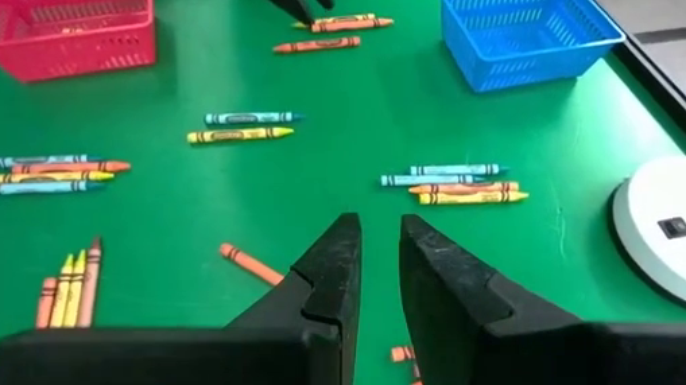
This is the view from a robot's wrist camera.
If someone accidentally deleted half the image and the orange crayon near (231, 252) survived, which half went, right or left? right
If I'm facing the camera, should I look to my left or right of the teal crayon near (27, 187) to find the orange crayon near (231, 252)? left
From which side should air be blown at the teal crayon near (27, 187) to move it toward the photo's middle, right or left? left
